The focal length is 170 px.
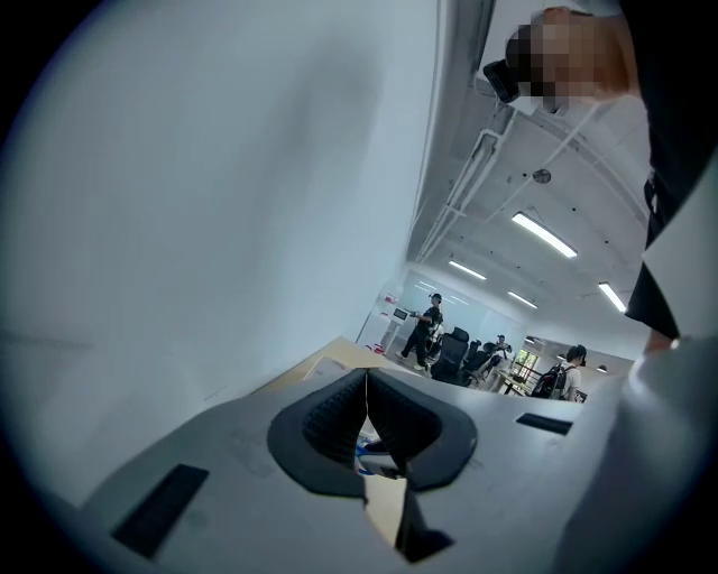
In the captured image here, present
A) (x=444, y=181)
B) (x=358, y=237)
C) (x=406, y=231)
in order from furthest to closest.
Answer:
1. (x=444, y=181)
2. (x=406, y=231)
3. (x=358, y=237)

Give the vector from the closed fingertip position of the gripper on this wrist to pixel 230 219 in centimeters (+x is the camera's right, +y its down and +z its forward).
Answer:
(-16.3, -13.4, 5.2)

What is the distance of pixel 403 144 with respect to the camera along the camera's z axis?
1.803 feet

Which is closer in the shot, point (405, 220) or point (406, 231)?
point (405, 220)

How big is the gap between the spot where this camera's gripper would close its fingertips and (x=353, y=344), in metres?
0.955

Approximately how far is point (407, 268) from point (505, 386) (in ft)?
12.217

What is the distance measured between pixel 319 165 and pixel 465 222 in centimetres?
440.8

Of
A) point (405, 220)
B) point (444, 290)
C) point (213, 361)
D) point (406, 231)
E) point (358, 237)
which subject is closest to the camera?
point (213, 361)

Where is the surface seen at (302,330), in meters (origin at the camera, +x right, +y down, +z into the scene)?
(-0.183, 0.132, 0.495)

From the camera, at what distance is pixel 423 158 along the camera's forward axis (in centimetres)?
98.5

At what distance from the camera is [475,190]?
63.45 inches

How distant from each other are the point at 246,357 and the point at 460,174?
2283 millimetres

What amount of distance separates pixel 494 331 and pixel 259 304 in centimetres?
572.5

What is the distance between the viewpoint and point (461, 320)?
4.383 m

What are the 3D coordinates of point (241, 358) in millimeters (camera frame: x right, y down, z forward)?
(-233, 137, 274)

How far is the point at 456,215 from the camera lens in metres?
2.247

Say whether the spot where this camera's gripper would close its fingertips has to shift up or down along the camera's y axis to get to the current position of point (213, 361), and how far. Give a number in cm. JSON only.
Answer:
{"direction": "down", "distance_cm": 6.6}

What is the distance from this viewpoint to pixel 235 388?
0.274 m

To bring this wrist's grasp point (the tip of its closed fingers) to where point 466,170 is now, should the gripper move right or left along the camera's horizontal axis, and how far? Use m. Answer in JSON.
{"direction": "right", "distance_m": 1.094}

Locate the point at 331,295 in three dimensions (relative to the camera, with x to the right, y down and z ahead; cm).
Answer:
(-11.1, 2.9, 60.8)

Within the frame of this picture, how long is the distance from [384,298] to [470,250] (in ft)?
12.743

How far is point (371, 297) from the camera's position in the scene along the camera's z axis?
1699mm

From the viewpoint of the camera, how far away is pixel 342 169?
1.041 feet

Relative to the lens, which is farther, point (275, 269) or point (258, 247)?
point (275, 269)

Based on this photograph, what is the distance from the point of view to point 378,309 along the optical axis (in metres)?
2.122

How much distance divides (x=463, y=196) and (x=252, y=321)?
2620 millimetres

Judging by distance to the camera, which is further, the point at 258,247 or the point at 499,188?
the point at 499,188
